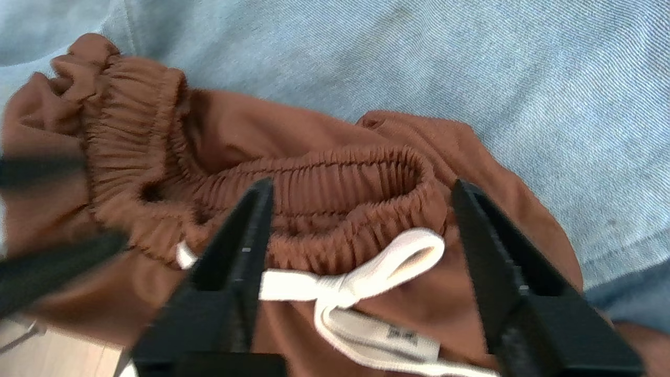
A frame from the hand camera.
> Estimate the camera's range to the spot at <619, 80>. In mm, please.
Looks like 173 mm.
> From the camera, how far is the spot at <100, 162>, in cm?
The spot at <100, 162> sits about 16.0 cm away.
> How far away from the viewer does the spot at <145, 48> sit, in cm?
Estimated at 21.5 cm.
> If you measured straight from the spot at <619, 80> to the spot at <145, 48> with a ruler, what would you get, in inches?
About 10.8 in.
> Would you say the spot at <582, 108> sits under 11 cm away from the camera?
no
